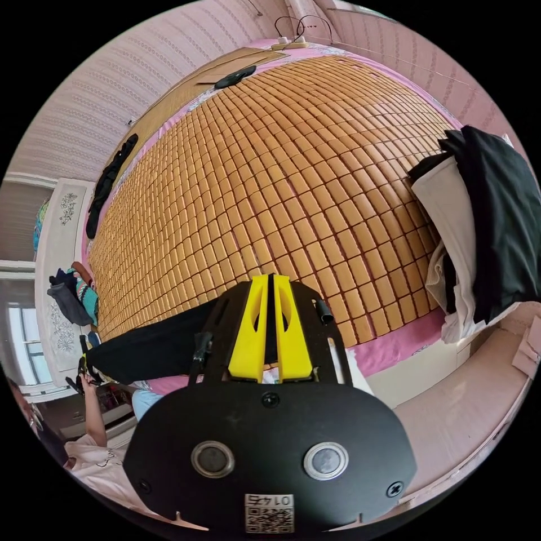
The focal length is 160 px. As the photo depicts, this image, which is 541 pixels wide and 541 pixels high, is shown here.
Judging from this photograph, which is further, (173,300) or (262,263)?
(173,300)

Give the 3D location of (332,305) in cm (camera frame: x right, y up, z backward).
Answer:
(7.7, -3.7, -19.1)

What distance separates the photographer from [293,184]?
0.678 feet

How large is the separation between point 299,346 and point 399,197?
230mm

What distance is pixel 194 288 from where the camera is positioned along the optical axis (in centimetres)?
26.2

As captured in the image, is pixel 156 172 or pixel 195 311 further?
pixel 156 172

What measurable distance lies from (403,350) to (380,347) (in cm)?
4.0

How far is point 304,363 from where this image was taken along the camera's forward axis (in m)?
0.060

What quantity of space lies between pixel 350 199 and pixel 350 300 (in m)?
0.132

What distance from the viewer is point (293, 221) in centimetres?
20.7

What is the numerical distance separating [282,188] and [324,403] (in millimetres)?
241

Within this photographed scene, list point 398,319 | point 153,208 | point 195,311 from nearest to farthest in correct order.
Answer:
1. point 398,319
2. point 195,311
3. point 153,208

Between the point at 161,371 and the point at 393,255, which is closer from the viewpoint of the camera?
the point at 393,255

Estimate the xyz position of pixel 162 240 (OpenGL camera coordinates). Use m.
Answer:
(-0.248, 0.080, -0.303)

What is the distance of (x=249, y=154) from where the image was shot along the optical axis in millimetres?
233

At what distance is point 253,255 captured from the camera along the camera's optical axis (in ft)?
0.739

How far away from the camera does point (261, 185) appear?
0.728ft

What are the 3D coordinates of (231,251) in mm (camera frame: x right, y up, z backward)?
(-63, 37, -238)

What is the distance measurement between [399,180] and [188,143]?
1.558ft

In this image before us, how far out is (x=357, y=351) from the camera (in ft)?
0.595

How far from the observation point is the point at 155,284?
0.308 metres

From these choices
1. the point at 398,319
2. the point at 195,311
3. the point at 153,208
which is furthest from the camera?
the point at 153,208

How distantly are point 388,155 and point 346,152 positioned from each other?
0.068 meters
